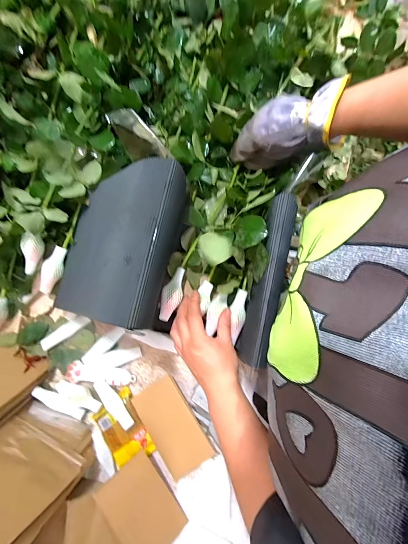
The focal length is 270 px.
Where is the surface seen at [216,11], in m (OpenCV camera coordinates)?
(0.030, -0.607, 0.619)

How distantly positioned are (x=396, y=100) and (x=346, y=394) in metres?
0.372

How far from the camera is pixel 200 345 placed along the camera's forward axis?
361mm

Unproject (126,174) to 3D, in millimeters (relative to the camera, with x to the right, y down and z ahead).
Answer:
(-103, -129, 352)

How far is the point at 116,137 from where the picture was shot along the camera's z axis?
0.502 meters

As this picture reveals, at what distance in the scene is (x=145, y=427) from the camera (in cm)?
44.4

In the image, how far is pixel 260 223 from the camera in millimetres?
335

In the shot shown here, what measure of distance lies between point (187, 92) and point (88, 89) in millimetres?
191

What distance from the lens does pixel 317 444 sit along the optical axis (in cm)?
15.3

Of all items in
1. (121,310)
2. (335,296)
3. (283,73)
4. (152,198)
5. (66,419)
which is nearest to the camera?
(335,296)

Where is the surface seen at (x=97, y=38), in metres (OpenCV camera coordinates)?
(-0.221, -0.487, 0.554)

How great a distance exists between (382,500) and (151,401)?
1.303 feet

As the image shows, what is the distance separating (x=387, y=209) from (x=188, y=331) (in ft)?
0.920

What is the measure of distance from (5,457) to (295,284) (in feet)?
1.382

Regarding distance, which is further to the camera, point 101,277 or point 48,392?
point 48,392

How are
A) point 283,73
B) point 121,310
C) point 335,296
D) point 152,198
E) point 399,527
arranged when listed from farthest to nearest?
point 283,73
point 152,198
point 121,310
point 335,296
point 399,527

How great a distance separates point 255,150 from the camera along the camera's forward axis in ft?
1.394

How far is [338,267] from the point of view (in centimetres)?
17.8

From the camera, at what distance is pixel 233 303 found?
16.12 inches

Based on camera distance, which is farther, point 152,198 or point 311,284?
point 152,198

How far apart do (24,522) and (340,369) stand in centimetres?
37.8

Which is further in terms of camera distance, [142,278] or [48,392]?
[48,392]

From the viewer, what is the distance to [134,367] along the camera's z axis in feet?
1.557
